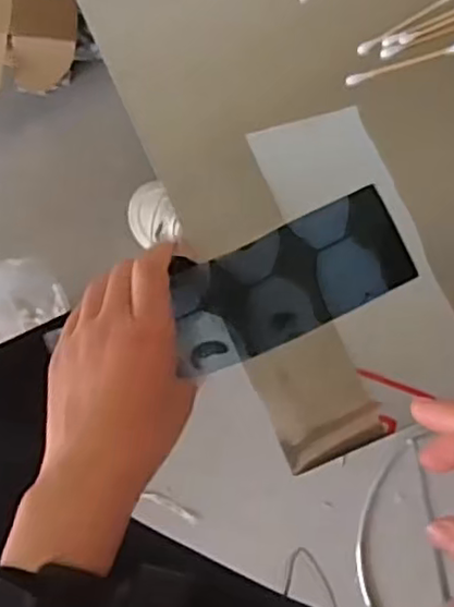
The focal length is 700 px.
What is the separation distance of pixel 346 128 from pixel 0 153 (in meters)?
0.668

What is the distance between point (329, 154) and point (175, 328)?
13.3 cm

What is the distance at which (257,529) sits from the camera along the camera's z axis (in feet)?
2.910

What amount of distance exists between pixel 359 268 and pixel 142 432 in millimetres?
149

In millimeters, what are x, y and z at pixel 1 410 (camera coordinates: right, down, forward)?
(-161, 75, 528)

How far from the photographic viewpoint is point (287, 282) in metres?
0.410

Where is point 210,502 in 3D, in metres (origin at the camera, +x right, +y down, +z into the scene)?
(-0.018, 0.247, 0.905)

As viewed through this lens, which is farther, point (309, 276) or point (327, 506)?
point (327, 506)

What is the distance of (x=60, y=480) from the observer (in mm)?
357

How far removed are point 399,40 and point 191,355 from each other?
8.44 inches

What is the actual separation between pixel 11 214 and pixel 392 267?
0.676m

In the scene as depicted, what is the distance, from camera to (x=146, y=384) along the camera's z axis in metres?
0.371

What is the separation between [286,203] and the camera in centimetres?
40.5

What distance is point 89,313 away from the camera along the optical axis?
39.7 cm

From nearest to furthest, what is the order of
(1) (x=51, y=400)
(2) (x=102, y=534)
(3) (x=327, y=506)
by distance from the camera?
(2) (x=102, y=534), (1) (x=51, y=400), (3) (x=327, y=506)

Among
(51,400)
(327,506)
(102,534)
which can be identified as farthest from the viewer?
(327,506)

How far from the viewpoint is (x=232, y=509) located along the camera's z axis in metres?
0.900

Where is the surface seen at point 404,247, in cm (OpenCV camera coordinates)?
(10.1, -3.1, 38.9)

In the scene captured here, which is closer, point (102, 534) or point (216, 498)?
point (102, 534)

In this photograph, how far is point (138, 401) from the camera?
37.0 centimetres

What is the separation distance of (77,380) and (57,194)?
0.609 meters

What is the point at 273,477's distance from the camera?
2.920 feet
